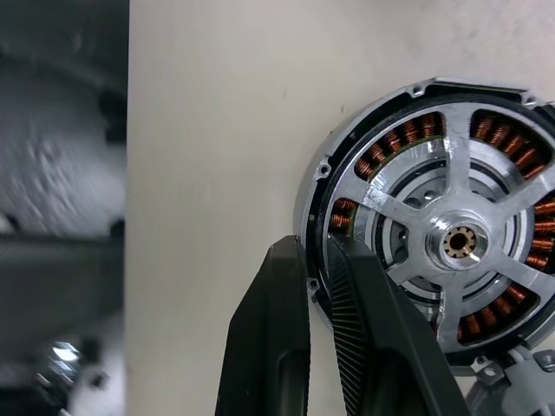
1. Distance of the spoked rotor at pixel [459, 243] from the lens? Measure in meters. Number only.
0.110
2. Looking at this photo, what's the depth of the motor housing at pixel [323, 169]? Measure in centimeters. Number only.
11.7
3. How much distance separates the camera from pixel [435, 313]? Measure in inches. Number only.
4.7
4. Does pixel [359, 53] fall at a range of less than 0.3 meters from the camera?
Yes.
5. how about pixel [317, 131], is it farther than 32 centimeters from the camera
No.
